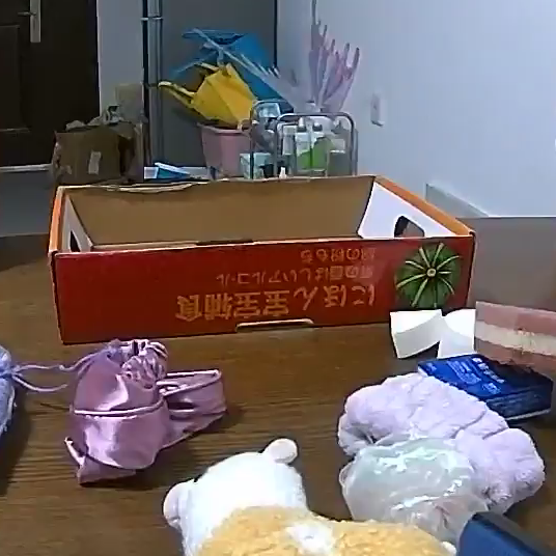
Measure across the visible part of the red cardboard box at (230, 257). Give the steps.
Actual span ≈ 32.8 cm
Edges: (51, 265), (473, 248)
Apparent span = √((473 − 51)² + (265 − 248)²) = 422 px
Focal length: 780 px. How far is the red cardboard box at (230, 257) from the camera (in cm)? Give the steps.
Distance from the camera = focal length × actual span / apparent span = 780 × 32.8 / 422 = 60.6 cm
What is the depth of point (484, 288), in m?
0.691
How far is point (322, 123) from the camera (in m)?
2.265
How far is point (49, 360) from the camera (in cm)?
55.5
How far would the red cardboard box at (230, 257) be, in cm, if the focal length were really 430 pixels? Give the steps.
Distance from the camera = focal length × actual span / apparent span = 430 × 32.8 / 422 = 33.4 cm
